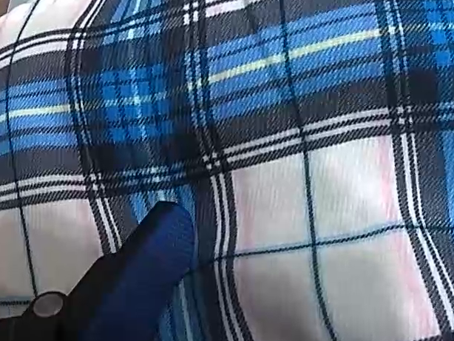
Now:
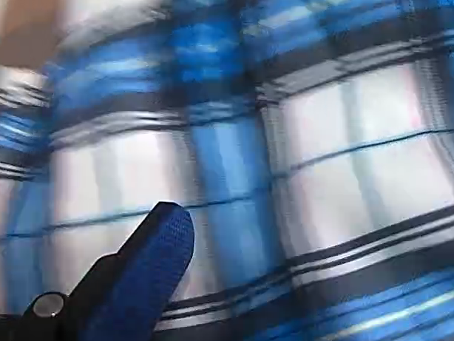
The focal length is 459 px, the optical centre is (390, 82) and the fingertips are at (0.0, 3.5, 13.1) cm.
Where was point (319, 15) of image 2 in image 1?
[275, 63]
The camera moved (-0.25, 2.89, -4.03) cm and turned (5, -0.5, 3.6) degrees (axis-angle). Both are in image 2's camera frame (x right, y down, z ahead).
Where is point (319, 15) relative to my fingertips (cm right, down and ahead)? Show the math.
Same point in image 1: (275, 63)
Lens distortion: small
Without the rotation = (275, 63) rotated by (-5, 0.5, -3.6) degrees = (279, 110)
Parallax in y = 110 - 15 = 95 px
Pixels from centre = 110 - 82 = 28 px
Depth = (focal length * move down - pixels from centre * move ahead) / parallax = (459 * 2.89 - 28 * (-4.03)) / 95 = (1326.51 - (-112.84)) / 95 = 1439.35 / 95 = 15.2 cm
Right of the camera = (x - centre x) * depth / focal length = (319 - 390) * 15.2 / 459 = -2.4 cm
Down from the camera = (y - centre y) * depth / focal length = (15 - 82) * 15.2 / 459 = -2.2 cm
From the fingertips = (right, down, depth) - fingertips = (-2.4, -2.2, 15.2) - (0.0, 3.5, 13.1) = (-2.4, -5.7, 2.1) cm
Between the fingers? no
